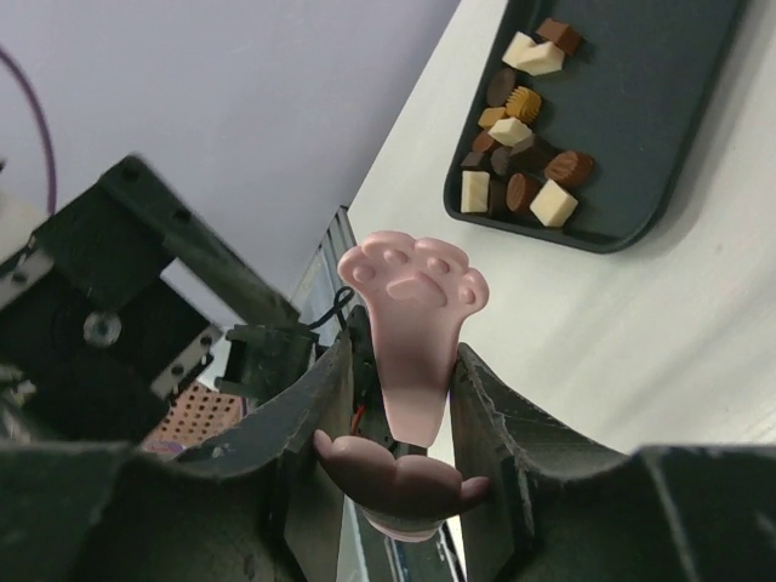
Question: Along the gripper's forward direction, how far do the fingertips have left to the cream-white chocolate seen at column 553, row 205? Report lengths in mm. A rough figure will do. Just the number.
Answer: 203

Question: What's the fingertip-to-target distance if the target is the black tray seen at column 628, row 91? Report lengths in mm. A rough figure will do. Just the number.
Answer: 307

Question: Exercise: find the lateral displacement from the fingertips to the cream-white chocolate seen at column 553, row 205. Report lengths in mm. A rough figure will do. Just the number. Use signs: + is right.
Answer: +107

